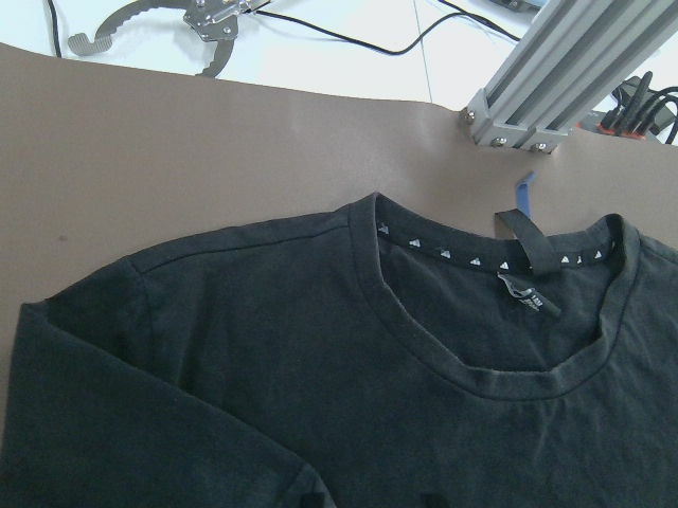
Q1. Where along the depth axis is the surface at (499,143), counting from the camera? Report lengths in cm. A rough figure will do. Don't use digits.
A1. thirty-four centimetres

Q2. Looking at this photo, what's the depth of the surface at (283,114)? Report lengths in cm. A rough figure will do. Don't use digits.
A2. thirty-two centimetres

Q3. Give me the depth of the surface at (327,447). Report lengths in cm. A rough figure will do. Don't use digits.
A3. twenty-four centimetres

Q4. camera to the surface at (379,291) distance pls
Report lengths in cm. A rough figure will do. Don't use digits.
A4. twenty-seven centimetres

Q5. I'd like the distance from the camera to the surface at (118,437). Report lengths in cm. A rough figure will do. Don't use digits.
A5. twenty-one centimetres

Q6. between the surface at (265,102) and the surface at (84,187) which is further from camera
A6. the surface at (265,102)

